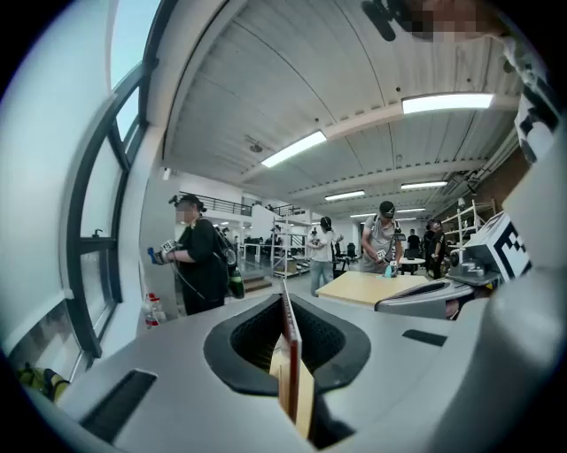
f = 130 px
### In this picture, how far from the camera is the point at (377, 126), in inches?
57.7 in

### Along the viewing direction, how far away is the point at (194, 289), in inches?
35.3 in

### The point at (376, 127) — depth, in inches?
58.4 in

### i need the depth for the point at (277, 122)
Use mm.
1637 mm

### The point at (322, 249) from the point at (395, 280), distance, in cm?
122.3 cm

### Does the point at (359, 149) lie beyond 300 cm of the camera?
nope

